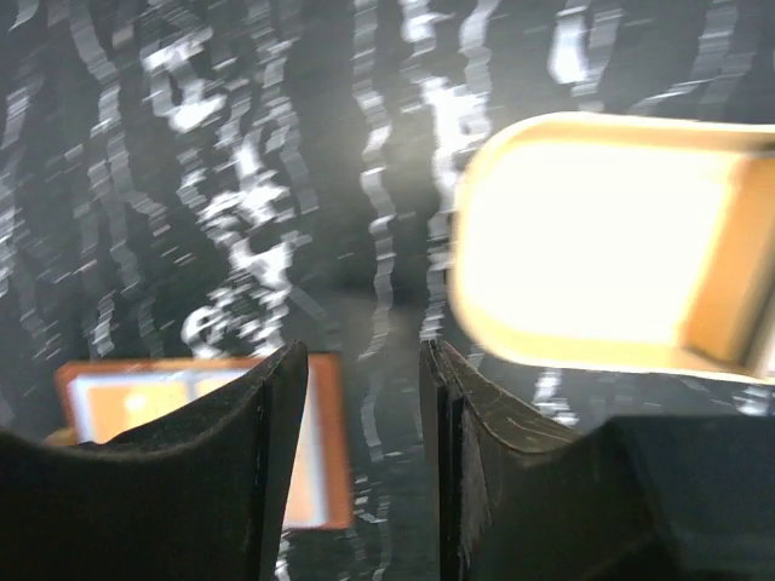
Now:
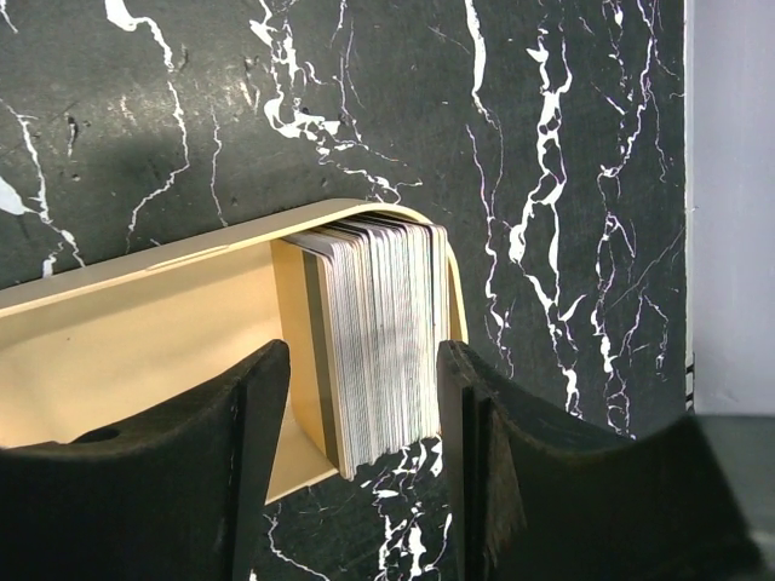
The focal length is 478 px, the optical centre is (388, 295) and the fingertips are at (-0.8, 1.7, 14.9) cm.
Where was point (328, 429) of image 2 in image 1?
[744, 334]
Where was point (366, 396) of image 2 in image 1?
out of view
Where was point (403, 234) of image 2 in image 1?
out of view
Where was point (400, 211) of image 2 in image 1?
out of view
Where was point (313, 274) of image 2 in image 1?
out of view
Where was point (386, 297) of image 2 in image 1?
out of view
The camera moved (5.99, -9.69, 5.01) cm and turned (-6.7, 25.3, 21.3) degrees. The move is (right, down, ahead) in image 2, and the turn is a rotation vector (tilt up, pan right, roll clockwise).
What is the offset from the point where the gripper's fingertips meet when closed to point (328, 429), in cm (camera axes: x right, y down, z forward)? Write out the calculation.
Match in image 1: (744, 334)
Lens distortion: small
Corrected for the turn = (744, 334) rotated by (6.7, -25.3, -21.3) degrees = (472, 202)
Disparity in y = 202 - 429 = -227 px
Pixels from centre = 202 - 295 = -93 px
Depth = (focal length · move down - pixels from centre · move ahead) / disparity = (478 · (-9.69) - (-93) · 5.01) / (-227) = (-4631.82 - (-465.93)) / (-227) = -4165.89 / (-227) = 18.4 cm
Right of the camera = (x - centre x) · depth / focal length = (328 - 388) · 18.4 / 478 = -2.3 cm
Down from the camera = (y - centre y) · depth / focal length = (429 - 295) · 18.4 / 478 = 5.2 cm
From the fingertips = (right, down, depth) - fingertips = (-2.3, 5.2, 18.4) - (-0.8, 1.7, 14.9) = (-1.5, 3.5, 3.5) cm
Is that point where the fingertips would close? no
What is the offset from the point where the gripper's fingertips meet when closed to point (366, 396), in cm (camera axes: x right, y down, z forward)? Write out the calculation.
Match in image 1: out of view, so can't triangulate
Estimated depth ≈ 17.1 cm
Right of the camera = (x - centre x) · depth / focal length = (366 - 388) · 17.1 / 478 = -0.8 cm
Down from the camera = (y - centre y) · depth / focal length = (396 - 295) · 17.1 / 478 = 3.6 cm
From the fingertips = (right, down, depth) - fingertips = (-0.8, 3.6, 17.1) - (-0.8, 1.7, 14.9) = (0.0, 1.9, 2.2) cm
Is that point where the fingertips would close? no
